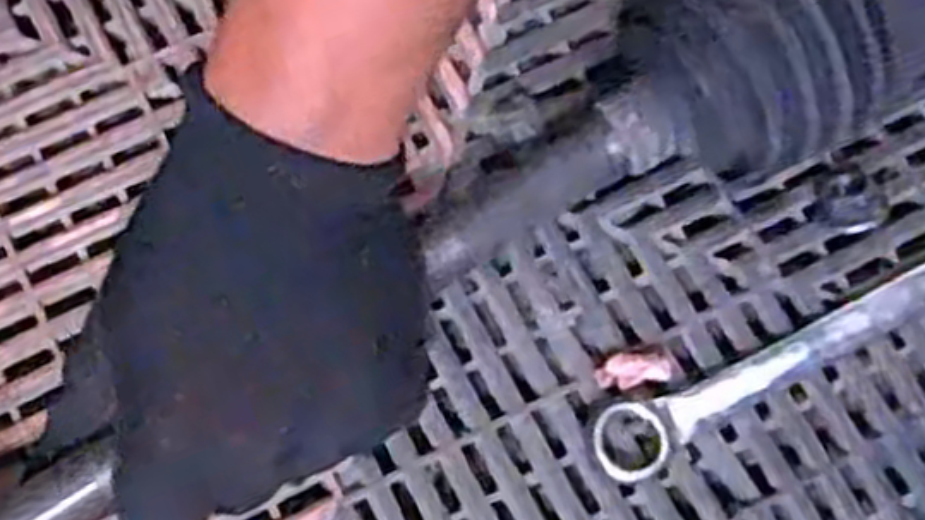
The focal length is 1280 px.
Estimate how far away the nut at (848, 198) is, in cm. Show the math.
Edge pixels: (808, 209), (889, 209)
True size ≈ 2.7 cm
Apparent size = 889 − 808 = 81 px
Distance from the camera = focal length × true size / apparent size = 1280 × 2.7 / 81 = 42.7 cm
